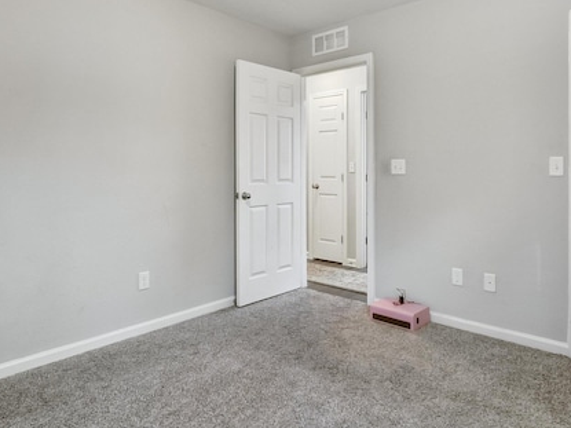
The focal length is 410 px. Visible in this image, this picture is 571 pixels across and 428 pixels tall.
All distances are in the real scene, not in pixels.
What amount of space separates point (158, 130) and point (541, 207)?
102 inches

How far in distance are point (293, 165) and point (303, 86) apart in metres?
0.75

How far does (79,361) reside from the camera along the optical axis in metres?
2.53

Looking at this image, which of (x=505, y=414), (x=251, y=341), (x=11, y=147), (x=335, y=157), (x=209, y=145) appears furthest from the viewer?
(x=335, y=157)

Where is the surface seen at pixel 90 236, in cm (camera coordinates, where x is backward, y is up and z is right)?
(-266, -14, -124)

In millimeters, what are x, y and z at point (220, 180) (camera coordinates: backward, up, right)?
(-3395, 273, -529)

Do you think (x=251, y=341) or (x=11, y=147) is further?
(x=251, y=341)

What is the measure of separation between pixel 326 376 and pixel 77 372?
140 cm

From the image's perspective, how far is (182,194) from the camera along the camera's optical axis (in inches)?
124

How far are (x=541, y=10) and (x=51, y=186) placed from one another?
3.14 m

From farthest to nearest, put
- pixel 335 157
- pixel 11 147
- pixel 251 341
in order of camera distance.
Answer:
1. pixel 335 157
2. pixel 251 341
3. pixel 11 147

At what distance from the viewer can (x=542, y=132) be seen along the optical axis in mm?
2517

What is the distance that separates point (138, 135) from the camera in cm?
286

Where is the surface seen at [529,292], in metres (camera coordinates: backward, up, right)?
(-2.64, -0.50, 1.56)

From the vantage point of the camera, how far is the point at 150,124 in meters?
2.92

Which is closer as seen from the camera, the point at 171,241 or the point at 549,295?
the point at 549,295

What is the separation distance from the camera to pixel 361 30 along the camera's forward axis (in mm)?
3352

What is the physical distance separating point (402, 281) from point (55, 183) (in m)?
2.52

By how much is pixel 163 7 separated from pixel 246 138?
3.66 ft

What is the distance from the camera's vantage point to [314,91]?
510cm

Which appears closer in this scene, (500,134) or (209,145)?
(500,134)

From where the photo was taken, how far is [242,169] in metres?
3.41

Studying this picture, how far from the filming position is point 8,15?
7.43 feet
